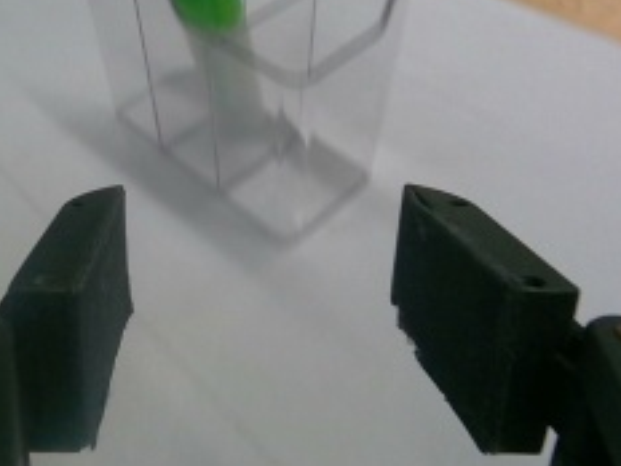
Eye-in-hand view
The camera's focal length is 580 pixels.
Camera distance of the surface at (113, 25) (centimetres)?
That's 23.8 cm.
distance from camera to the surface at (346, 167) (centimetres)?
Approximately 25.0 cm.
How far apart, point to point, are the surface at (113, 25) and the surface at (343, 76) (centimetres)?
Roughly 10.7 cm in a straight line.
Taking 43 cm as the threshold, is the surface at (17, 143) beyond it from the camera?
No.
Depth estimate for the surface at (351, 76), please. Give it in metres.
Looks like 0.210 m.
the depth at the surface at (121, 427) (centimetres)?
It's roughly 19.6 cm from the lens.
